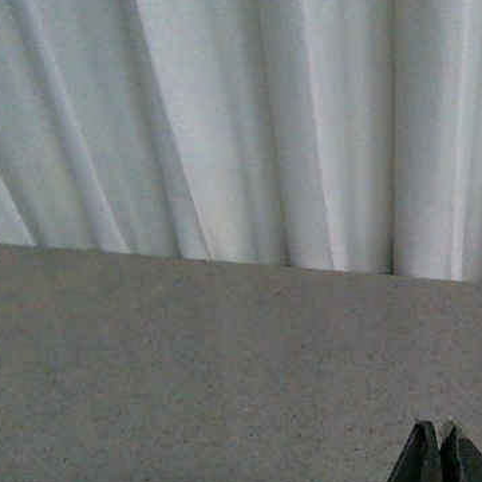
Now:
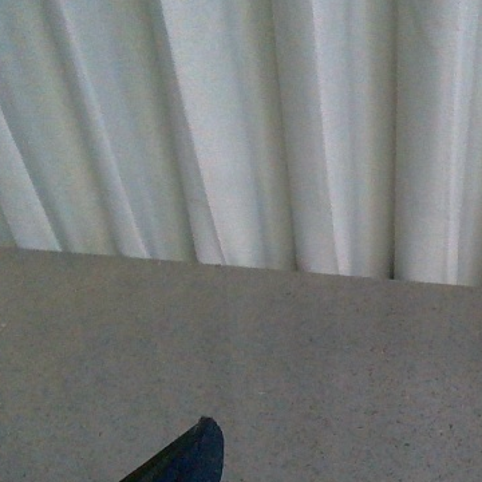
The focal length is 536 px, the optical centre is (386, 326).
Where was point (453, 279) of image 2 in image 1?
[457, 274]
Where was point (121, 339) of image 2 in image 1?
[95, 346]
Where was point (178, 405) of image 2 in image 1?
[154, 423]
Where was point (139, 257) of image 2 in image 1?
[119, 252]
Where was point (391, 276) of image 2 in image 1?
[391, 271]
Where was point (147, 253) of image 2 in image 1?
[127, 247]
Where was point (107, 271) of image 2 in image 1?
[85, 268]
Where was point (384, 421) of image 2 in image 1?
[383, 441]
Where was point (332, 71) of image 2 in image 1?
[323, 47]
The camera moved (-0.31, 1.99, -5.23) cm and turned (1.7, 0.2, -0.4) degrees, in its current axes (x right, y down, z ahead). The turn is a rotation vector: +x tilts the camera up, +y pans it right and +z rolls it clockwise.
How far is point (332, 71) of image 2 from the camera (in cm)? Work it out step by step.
Same point in image 1: (323, 47)
Lens distortion: small
With the camera's turn undone = (323, 47) rotated by (-1.7, -0.2, 0.4) degrees = (324, 66)
Disparity in x = 324 - 332 = -8 px, too small to triangulate
Depth by eye: about 57.0 cm
